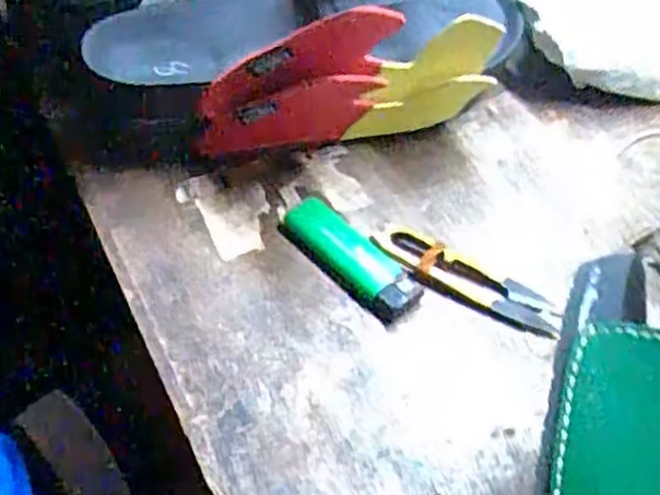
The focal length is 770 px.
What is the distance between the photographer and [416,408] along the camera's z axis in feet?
1.118

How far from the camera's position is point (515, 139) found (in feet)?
1.468

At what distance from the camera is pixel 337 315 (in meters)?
0.370

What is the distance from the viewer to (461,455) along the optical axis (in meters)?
0.326

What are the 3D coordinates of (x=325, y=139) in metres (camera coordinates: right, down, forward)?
(-0.003, -0.060, 0.428)

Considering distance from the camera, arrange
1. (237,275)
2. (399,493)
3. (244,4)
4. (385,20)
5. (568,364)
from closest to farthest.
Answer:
(568,364) → (399,493) → (385,20) → (237,275) → (244,4)

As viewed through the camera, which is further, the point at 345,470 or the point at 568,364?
the point at 345,470

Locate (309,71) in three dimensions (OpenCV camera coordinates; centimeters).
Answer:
(-1.0, -8.4, 36.9)

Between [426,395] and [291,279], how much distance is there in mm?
89

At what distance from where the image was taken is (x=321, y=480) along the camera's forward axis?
0.318 m

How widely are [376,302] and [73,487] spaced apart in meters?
0.248

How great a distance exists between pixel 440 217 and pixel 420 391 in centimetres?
10.4

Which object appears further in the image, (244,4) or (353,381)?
(244,4)

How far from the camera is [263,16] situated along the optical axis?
1.459 feet

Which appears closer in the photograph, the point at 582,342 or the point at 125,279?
the point at 582,342

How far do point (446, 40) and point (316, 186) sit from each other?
10.3cm

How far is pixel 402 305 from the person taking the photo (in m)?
0.364

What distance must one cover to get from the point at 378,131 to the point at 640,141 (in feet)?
0.500

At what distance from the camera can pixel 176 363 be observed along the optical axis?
1.147 feet

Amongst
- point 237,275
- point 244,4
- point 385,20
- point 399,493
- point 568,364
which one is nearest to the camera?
point 568,364

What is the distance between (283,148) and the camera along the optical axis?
42.9cm

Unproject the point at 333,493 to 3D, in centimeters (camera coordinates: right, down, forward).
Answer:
(0.2, 10.1, 31.5)

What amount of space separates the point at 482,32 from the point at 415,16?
0.101 meters
